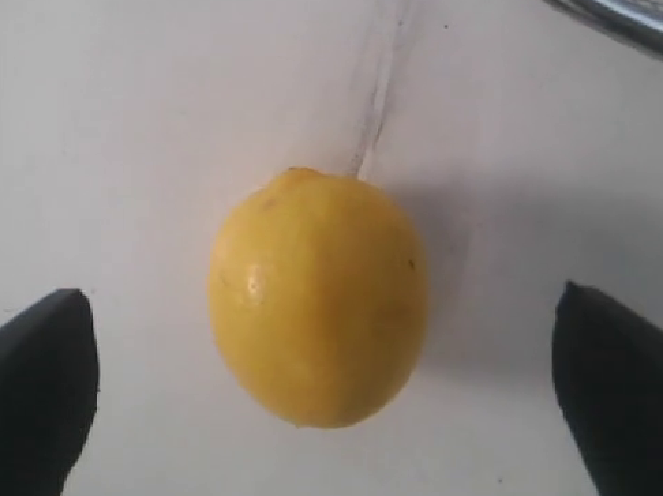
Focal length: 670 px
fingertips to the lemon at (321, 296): 29 mm
